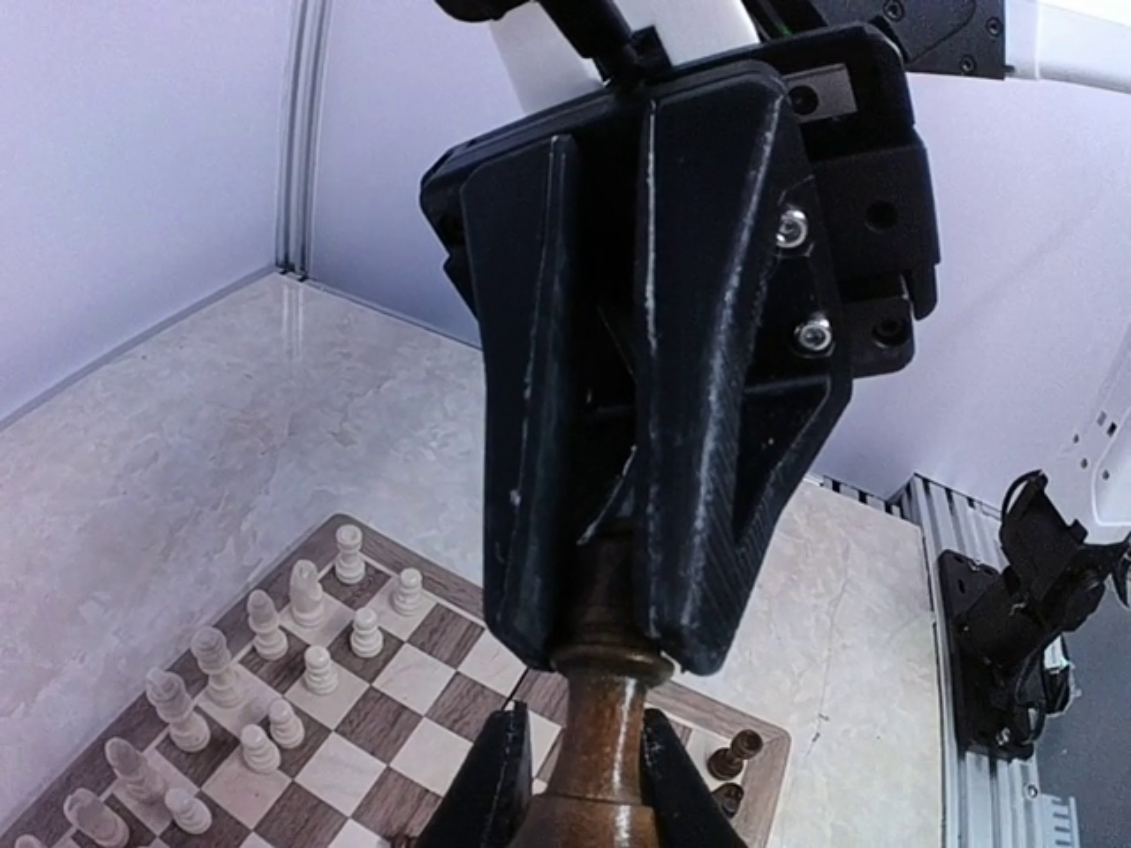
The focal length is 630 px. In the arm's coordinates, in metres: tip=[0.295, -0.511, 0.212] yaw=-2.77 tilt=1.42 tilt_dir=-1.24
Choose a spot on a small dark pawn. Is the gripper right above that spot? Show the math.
Small dark pawn: at (728, 760)
Where the gripper would land: (575, 734)
Error right in the picture ≈ 0.113 m
Error up in the picture ≈ 0.073 m (as if seen from straight overhead; perspective puts the point's pixel below the landing spot)
Picture right, in the arm's axes = (cos(yaw), sin(yaw)) = (cos(-2.77), sin(-2.77)) = (-0.932, -0.363)
Picture up, in the arm's axes = (-sin(yaw), cos(yaw)) = (0.363, -0.932)
Move = error right × picture right + error up × picture up = 0.113 × (-0.932, -0.363) + 0.073 × (0.363, -0.932) = (-0.079, -0.109) m
Target = tip + move = (0.295, -0.511) + (-0.079, -0.109) = (0.216, -0.620) m
Length of the move = √((-0.079)² + (-0.109)²) = 0.135 m
Lined up (within 0.02 m)? 0.135 ≥ 0.02, so no
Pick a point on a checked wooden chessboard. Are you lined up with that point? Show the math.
Checked wooden chessboard: at (379, 758)
Where the gripper would land: (575, 734)
Error right in the picture ≈ -0.047 m
Error up in the picture ≈ 0.064 m (as if seen from straight overhead; perspective puts the point's pixel below the landing spot)
Picture right, in the arm's axes = (cos(yaw), sin(yaw)) = (cos(-2.77), sin(-2.77)) = (-0.932, -0.363)
Picture up, in the arm's axes = (-sin(yaw), cos(yaw)) = (0.363, -0.932)
Move = error right × picture right + error up × picture up = -0.047 × (-0.932, -0.363) + 0.064 × (0.363, -0.932) = (0.067, -0.043) m
Target = tip + move = (0.295, -0.511) + (0.067, -0.043) = (0.362, -0.554) m
Length of the move = √(0.067² + (-0.043)²) = 0.080 m
Lined up (within 0.02 m)? 0.080 ≥ 0.02, so no
